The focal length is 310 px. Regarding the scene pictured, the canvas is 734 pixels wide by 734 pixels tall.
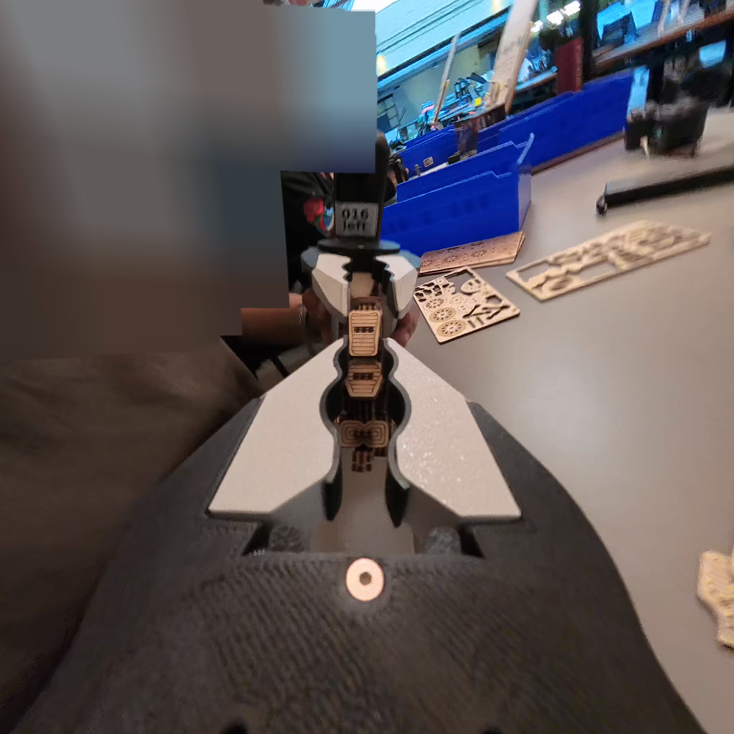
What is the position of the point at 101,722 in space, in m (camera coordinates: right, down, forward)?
(-0.032, 0.043, 0.037)

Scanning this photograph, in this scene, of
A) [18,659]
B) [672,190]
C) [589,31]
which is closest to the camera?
[18,659]

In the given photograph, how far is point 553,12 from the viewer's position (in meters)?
4.22

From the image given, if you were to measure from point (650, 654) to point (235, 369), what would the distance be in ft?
1.06

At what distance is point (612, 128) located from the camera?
2.338 ft

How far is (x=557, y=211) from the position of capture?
1.669 ft

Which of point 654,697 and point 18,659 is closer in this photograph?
point 654,697

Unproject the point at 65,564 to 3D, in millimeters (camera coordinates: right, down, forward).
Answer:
(-148, 97, 151)

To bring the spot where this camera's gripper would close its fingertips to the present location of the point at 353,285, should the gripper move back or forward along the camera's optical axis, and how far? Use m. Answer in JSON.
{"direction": "forward", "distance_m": 0.108}

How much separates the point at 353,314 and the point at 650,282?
1.045ft

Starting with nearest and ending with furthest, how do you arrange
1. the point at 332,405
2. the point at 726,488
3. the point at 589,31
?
the point at 332,405 < the point at 726,488 < the point at 589,31

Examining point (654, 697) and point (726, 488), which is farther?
point (726, 488)

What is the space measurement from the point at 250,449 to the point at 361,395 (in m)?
0.06

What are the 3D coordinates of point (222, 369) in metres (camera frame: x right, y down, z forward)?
(-0.140, 0.002, 0.297)

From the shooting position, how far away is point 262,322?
39.4cm

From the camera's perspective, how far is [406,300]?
182 mm

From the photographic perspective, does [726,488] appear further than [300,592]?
Yes

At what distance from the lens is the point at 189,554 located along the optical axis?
56 mm

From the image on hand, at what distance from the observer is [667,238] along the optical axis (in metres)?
0.34

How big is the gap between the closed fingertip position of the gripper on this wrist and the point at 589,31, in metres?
1.80

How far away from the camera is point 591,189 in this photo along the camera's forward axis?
1.738 feet

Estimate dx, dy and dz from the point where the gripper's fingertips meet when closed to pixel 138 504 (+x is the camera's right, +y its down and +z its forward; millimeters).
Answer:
(-136, 97, 31)

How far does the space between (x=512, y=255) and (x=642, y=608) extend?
1.329 ft

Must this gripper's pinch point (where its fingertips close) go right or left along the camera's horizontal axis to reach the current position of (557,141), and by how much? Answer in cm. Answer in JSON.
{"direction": "right", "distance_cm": 45.0}

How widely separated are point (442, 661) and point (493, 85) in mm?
1601

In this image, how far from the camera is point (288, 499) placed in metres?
0.07

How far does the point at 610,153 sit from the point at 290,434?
89.9 centimetres
